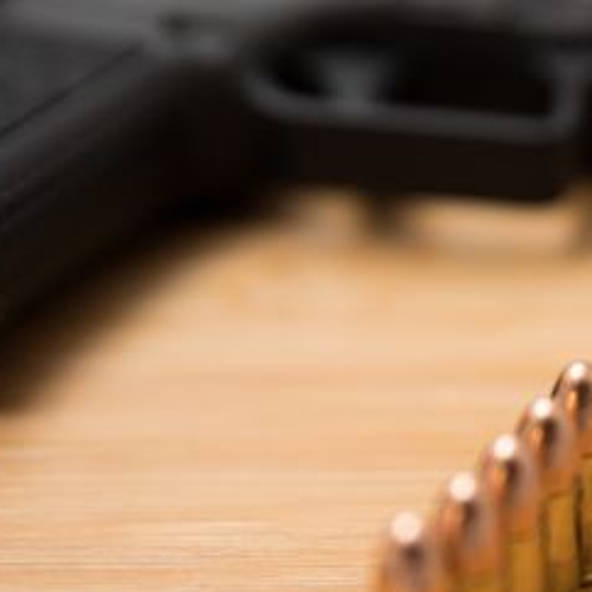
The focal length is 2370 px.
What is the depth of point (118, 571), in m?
0.314
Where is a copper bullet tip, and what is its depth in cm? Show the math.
Location: (468, 527)
Edges: (461, 473), (475, 573)
Size in pixels = √((475 − 461)² + (573 − 473)²) = 101 px
Real size ≈ 1.2 cm
Depth = focal length × real size ÷ size in pixels = 2370 × 1.2 ÷ 101 = 28.2 cm
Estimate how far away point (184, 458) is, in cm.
33.9
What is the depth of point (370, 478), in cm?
33.7
